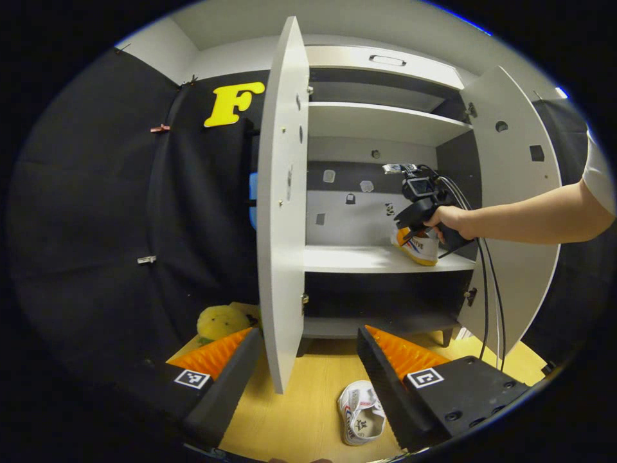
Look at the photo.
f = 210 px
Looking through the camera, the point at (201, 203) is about 0.81 m away.
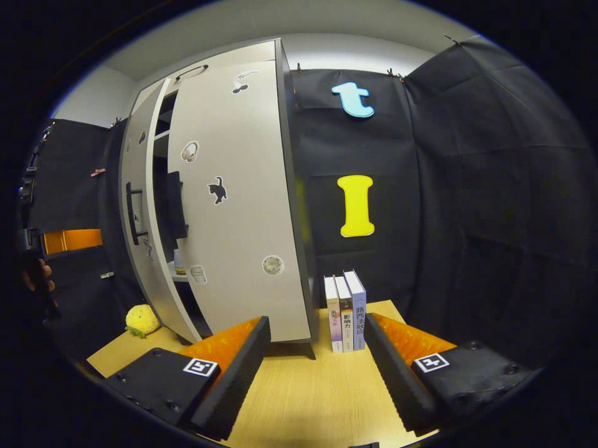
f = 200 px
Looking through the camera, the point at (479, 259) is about 0.50 m away.
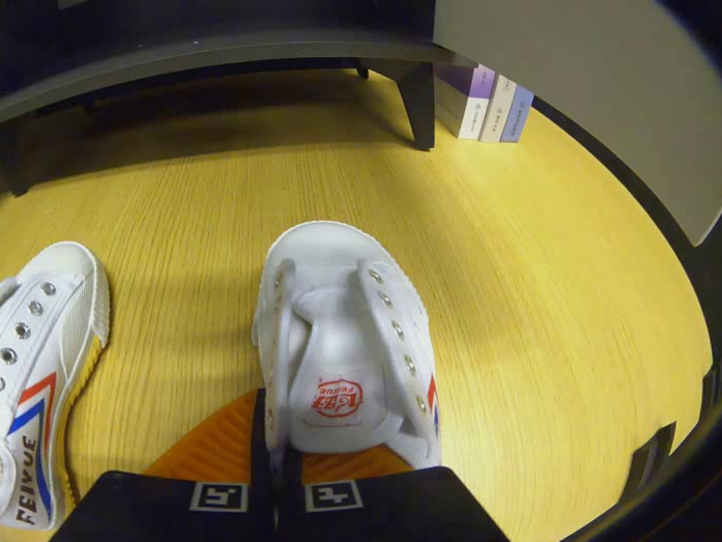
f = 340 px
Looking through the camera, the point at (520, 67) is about 0.16 m away.
